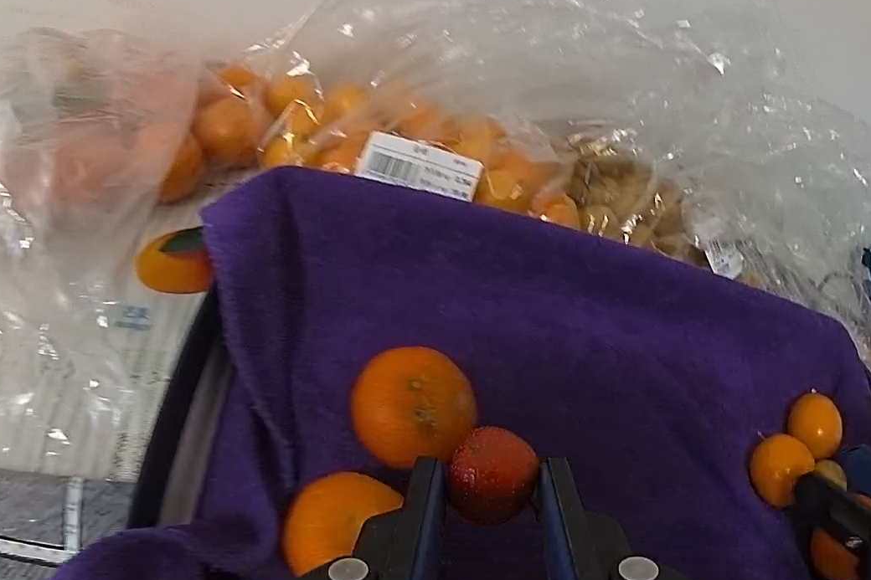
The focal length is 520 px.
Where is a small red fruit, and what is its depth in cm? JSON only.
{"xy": [491, 476], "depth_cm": 11.1}
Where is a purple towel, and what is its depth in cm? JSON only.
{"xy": [640, 366], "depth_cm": 22.9}
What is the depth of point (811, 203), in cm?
30.8
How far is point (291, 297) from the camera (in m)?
0.186
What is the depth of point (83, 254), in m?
0.142
